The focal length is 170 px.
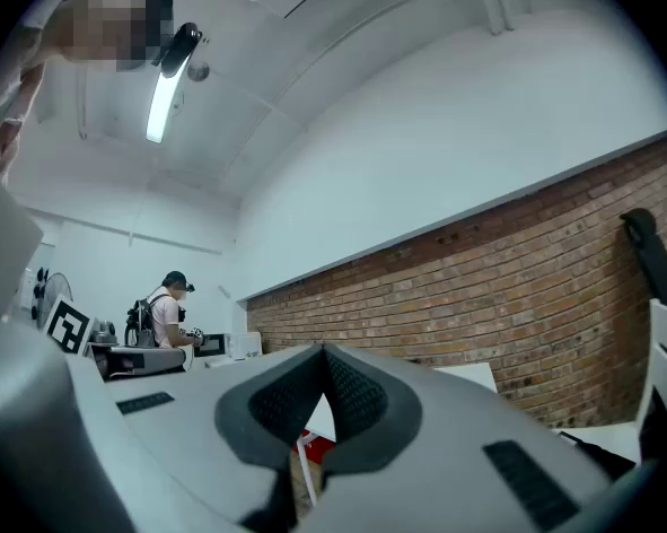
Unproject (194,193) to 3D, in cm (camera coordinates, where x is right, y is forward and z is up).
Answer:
(-214.5, 203.5, 112.6)

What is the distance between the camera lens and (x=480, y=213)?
67.8 cm

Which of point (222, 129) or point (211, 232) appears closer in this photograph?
point (222, 129)

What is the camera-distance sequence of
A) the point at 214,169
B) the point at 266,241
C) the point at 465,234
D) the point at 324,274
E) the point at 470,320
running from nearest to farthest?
1. the point at 470,320
2. the point at 465,234
3. the point at 324,274
4. the point at 266,241
5. the point at 214,169

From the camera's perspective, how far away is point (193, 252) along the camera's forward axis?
73.59 inches

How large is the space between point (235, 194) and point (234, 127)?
3.939 ft

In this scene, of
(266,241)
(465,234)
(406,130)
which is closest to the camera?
(465,234)

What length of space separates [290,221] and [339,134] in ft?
2.886

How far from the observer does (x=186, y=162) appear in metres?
1.642

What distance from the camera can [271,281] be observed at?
1.513m

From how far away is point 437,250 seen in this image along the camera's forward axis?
2.649 feet

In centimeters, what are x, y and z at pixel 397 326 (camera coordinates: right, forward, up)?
(35.6, 87.8, -33.4)

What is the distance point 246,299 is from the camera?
2.139 m

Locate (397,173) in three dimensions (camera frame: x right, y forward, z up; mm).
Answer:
(366, 852, 524)

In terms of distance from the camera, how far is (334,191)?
115.8 cm

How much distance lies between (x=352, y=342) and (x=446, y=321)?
0.576 meters

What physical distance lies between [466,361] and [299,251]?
1263 millimetres

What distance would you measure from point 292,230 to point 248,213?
4.171 ft

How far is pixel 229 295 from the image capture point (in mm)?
2085

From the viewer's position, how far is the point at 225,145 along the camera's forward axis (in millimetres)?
1611

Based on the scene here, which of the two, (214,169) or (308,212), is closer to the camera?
(308,212)

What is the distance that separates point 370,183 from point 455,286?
0.745 metres
